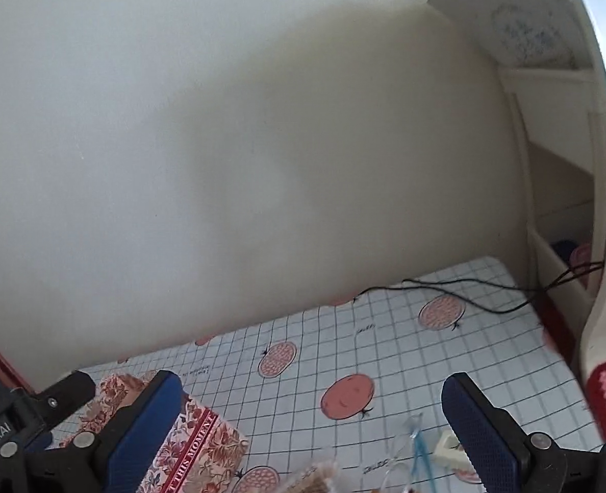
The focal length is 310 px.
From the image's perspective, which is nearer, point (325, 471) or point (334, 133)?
point (325, 471)

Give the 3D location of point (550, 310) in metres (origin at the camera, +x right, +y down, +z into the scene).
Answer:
(0.453, 0.102, 0.433)

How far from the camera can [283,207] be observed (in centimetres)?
51.1

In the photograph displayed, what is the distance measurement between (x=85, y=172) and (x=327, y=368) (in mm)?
583

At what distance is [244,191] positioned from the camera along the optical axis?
1.655ft

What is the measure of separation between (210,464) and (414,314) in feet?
1.112

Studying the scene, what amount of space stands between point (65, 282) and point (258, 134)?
66.2cm

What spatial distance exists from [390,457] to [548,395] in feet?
0.610

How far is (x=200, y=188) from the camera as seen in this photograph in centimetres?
51.0

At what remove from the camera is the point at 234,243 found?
0.554 meters

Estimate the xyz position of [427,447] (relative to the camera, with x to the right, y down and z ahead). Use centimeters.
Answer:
(12.7, 20.2, 25.3)

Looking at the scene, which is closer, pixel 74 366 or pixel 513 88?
pixel 513 88

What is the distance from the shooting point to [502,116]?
1.264 ft

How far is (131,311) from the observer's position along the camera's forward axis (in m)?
0.672

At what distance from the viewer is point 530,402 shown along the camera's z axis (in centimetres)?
23.4

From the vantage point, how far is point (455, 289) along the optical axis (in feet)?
1.404

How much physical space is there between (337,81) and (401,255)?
302 mm

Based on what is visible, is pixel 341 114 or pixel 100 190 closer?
pixel 341 114

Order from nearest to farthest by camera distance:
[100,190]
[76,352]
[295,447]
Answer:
[295,447] → [100,190] → [76,352]

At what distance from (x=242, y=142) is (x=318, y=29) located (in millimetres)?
210

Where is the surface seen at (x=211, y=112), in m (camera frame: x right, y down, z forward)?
(-0.141, -0.212, 0.446)

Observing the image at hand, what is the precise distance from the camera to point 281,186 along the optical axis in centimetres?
49.5

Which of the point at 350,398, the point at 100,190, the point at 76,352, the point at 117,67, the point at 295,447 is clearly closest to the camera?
the point at 295,447
